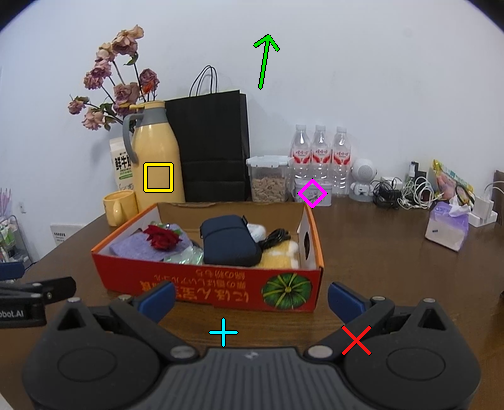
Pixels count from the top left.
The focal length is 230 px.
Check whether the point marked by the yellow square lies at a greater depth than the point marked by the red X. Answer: Yep
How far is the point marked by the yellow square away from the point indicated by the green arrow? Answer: I get 56 centimeters.
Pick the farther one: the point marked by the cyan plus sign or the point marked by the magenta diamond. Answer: The point marked by the magenta diamond, by depth.
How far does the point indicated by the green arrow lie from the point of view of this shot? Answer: Depth: 56 centimeters.
